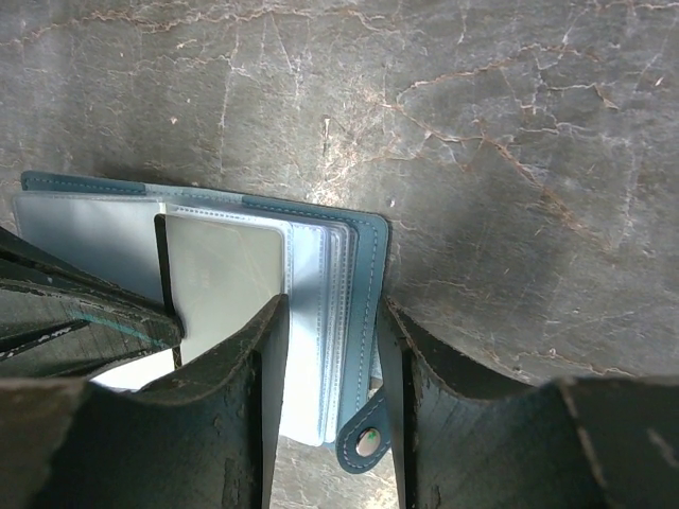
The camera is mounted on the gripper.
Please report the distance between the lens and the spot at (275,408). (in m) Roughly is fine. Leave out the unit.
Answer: 0.11
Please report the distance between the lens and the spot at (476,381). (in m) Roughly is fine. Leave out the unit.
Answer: 0.07
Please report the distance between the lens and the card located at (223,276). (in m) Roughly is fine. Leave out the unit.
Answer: 0.16
